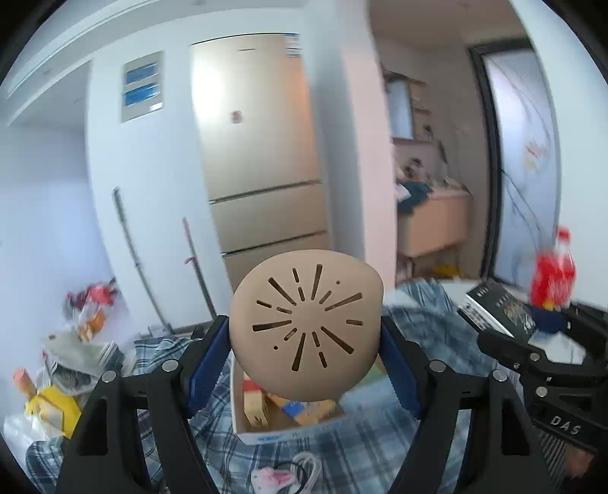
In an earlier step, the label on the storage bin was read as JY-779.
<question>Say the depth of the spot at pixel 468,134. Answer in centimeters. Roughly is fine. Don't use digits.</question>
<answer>one hundred forty-three centimetres</answer>
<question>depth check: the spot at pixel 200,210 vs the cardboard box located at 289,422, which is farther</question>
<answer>the spot at pixel 200,210</answer>
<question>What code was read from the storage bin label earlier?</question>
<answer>The storage bin label read JY-779.</answer>
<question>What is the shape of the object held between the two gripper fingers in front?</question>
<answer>Roughly round.</answer>
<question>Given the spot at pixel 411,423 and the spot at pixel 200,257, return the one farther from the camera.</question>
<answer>the spot at pixel 200,257</answer>
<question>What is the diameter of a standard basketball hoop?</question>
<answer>A standard basketball hoop is 18 inches across, or about 46 centimetres.</answer>
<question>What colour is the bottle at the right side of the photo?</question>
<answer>Red.</answer>
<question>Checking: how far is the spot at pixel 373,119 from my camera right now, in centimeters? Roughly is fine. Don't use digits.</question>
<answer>one hundred eleven centimetres</answer>
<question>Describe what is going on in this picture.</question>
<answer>A gripper holds a tan object with slots in it in front of a checked cloth, with an open box of small items, a tall fridge and a second gripper marked DAS also in view.</answer>
